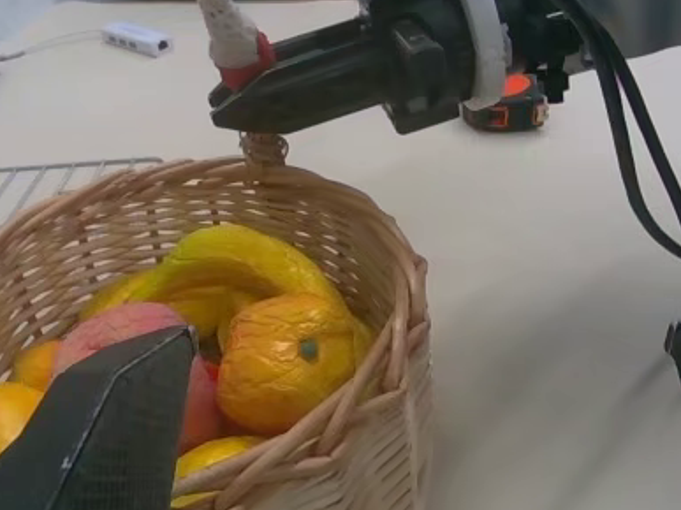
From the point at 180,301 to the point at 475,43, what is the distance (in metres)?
0.172

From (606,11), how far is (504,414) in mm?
179

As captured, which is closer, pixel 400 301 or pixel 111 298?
pixel 400 301

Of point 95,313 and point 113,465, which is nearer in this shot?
point 113,465

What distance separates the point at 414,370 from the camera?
222 millimetres

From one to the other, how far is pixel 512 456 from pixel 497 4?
19.0 cm

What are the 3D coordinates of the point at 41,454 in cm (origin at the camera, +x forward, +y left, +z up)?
(6.5, 2.8, -1.9)

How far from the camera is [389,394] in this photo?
0.203 m

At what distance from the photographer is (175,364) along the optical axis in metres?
0.095

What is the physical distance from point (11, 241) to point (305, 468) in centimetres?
17.7

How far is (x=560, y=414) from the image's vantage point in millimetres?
317

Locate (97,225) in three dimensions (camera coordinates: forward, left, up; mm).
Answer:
(321, 111, 13)

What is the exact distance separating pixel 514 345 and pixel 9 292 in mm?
239

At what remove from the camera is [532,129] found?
0.547 metres

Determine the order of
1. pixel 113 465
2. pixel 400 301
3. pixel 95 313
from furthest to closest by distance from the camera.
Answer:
pixel 95 313
pixel 400 301
pixel 113 465

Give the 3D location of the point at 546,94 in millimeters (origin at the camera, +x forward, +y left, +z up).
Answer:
(302, -89, 70)

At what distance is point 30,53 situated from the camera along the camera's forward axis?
0.844 metres

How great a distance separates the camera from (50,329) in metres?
0.312

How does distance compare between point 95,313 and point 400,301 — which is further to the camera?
point 95,313

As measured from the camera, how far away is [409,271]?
0.252 meters

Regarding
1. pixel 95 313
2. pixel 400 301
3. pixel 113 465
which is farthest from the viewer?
pixel 95 313

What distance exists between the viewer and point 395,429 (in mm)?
212

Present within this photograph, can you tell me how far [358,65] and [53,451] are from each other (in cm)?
23.0
